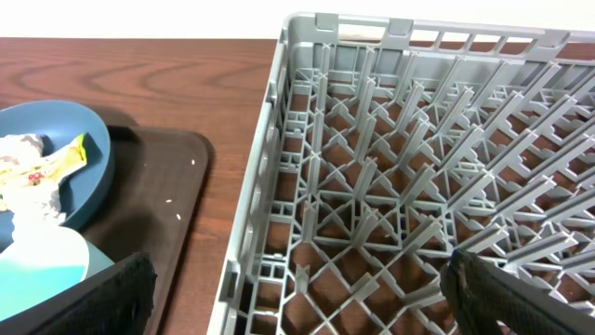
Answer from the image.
Along the tool axis, the brown serving tray at (141, 221) sits beyond the tool tip by 8.4 inches.
To center on the brown serving tray at (141, 221), the arm must translate left.
